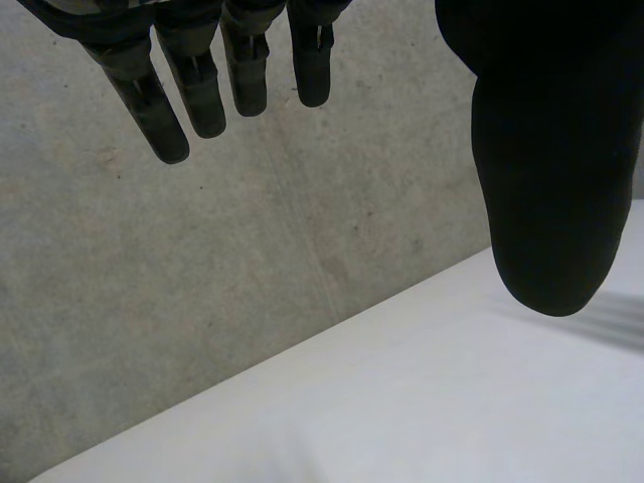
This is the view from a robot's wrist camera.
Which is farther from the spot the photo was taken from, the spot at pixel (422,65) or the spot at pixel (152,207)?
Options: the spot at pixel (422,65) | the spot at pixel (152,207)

the spot at pixel (422,65)

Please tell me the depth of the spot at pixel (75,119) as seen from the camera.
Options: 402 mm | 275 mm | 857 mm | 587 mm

587 mm

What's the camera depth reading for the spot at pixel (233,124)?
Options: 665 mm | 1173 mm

665 mm

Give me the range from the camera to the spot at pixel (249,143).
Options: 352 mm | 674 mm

674 mm

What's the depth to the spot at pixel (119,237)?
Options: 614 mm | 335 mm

614 mm

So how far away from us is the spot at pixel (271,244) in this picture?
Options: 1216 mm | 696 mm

696 mm

